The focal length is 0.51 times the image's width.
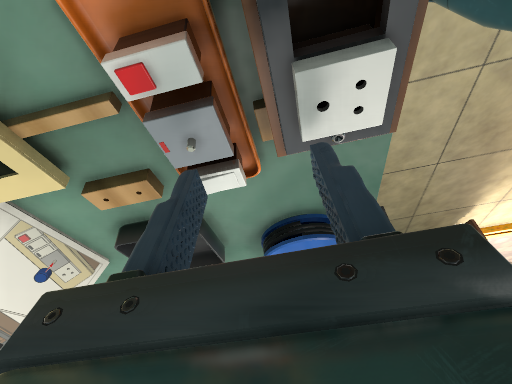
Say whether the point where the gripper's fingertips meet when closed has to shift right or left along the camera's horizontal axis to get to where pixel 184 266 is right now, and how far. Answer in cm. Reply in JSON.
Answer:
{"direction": "left", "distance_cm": 2.9}

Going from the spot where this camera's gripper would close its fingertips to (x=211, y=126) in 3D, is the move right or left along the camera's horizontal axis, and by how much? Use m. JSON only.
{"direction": "left", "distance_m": 0.030}

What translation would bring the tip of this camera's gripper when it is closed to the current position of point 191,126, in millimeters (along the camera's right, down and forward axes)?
(-43, -33, 30)

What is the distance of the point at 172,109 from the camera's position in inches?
7.00

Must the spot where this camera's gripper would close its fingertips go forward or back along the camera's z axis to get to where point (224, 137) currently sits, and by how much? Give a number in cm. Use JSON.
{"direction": "forward", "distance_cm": 4.0}

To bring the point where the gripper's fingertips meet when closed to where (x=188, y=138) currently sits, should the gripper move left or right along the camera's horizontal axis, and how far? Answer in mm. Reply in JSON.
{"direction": "left", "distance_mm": 47}

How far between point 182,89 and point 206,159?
52 mm

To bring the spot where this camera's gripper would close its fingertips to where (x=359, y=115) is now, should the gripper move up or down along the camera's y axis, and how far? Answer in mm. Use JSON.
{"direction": "up", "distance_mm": 34}

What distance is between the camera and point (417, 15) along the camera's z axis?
0.132 meters

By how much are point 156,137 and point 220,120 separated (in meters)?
0.046

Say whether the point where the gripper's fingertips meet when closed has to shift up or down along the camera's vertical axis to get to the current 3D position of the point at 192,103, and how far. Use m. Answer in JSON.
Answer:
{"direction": "up", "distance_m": 0.047}

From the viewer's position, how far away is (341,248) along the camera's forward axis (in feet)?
0.208

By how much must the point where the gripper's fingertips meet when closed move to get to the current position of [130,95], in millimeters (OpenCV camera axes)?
(-74, -46, 8)

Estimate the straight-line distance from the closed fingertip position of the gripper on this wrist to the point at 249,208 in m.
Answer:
0.184

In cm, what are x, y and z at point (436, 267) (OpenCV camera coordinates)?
(3.6, 1.5, 5.4)

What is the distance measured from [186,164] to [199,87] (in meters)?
0.058

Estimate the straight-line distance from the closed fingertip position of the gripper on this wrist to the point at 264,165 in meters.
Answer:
0.122

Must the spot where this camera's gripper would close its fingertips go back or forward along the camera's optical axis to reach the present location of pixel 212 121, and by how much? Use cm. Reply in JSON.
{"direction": "forward", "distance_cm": 2.8}

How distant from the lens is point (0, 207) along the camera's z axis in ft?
0.907

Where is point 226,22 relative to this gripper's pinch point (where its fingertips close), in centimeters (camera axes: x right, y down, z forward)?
(-1.8, -9.4, 1.5)
